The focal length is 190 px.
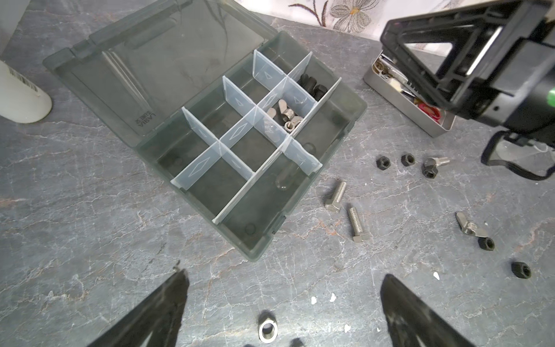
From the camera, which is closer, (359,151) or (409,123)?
(359,151)

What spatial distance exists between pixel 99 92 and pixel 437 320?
0.41 m

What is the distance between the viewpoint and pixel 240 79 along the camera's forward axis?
0.32 m

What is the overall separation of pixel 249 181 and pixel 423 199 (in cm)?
32.9

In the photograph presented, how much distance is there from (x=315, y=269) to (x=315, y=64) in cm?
31.6

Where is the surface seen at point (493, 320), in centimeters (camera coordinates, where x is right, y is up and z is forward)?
(35.2, -23.5, 32.5)

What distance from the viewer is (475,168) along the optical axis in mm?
413

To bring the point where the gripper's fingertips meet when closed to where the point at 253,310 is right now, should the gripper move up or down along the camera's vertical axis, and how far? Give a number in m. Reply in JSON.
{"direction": "down", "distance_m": 0.121}

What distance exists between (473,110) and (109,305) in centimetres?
40.4

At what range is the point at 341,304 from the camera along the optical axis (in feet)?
0.92

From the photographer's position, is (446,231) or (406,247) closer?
(406,247)

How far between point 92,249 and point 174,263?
0.10 m

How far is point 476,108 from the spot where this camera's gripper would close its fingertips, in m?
0.18

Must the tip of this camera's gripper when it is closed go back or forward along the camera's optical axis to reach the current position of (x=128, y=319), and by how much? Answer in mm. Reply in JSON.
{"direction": "back", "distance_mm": 30}

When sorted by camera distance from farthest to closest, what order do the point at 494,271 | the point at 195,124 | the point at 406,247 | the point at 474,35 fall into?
the point at 494,271
the point at 406,247
the point at 195,124
the point at 474,35

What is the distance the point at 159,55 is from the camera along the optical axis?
0.33 meters

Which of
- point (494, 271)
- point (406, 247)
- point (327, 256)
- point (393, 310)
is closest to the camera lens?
point (393, 310)

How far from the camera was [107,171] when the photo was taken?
0.871 ft

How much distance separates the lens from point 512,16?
0.392 feet

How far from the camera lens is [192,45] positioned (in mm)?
345

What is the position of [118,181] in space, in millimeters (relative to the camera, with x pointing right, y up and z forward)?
(-227, -13, 265)

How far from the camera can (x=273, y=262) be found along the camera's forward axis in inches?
10.91

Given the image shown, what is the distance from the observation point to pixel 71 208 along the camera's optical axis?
9.66 inches

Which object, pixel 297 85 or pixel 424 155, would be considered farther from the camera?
pixel 424 155

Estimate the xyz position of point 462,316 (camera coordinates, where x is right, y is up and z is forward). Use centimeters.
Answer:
(29.1, -22.2, 31.5)

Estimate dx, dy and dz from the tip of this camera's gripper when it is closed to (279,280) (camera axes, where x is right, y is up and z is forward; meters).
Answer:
(-0.006, -0.093, 0.179)

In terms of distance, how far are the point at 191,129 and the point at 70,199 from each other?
0.555ft
